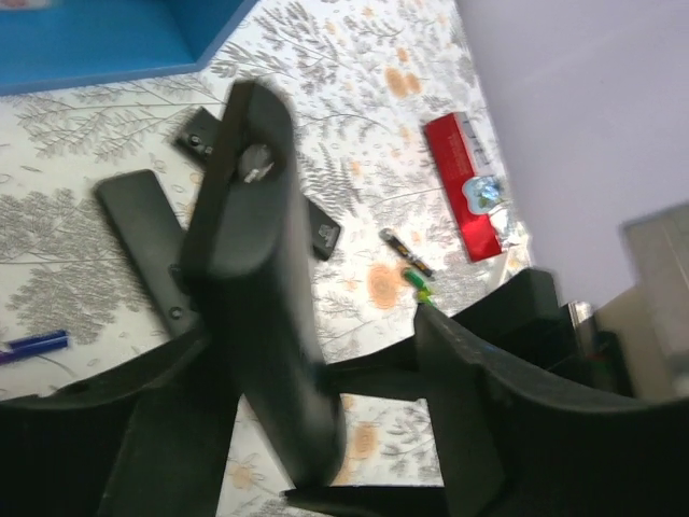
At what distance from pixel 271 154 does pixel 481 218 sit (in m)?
0.487

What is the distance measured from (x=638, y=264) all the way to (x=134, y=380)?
112 millimetres

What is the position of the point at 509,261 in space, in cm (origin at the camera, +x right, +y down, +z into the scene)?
(23.5, -0.2, 57.1)

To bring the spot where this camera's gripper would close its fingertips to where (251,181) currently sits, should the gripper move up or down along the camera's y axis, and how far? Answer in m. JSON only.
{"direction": "up", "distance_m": 0.032}

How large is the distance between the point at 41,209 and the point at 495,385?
0.837 feet

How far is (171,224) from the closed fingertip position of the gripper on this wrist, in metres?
0.166

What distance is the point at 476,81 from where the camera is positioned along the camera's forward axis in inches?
26.75

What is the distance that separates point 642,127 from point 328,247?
0.524m

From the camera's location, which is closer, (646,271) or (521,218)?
(646,271)

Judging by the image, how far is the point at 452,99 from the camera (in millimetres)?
607

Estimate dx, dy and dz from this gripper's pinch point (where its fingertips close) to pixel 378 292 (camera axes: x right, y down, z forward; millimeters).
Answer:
(42, 11, 259)

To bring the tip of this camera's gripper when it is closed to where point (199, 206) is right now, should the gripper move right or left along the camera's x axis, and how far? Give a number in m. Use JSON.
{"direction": "left", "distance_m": 0.021}

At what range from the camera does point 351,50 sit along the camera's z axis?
0.468m

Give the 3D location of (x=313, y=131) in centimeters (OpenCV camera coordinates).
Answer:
(-2.1, -12.3, 39.7)

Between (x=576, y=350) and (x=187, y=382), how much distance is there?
12.4cm

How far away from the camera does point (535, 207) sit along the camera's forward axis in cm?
69.8

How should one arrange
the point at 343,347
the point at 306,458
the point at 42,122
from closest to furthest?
the point at 306,458
the point at 42,122
the point at 343,347

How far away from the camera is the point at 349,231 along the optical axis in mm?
400

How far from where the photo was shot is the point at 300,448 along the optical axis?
138mm

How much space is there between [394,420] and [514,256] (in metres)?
0.318

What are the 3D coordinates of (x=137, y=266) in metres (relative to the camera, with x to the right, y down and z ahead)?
(-0.119, 0.002, 0.252)

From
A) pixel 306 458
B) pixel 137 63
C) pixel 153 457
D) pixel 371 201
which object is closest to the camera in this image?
pixel 153 457

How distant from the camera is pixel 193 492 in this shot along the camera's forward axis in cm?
9.6

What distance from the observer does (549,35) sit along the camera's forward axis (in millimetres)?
652

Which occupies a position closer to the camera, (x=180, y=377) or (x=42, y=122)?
(x=180, y=377)

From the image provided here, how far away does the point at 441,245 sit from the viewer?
0.501m

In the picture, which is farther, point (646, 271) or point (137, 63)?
point (137, 63)
